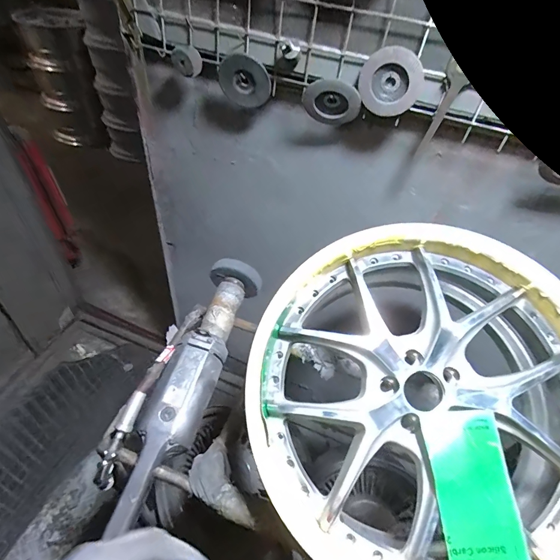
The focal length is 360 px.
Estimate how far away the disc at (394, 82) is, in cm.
58.1
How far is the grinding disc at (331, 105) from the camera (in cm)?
63.5
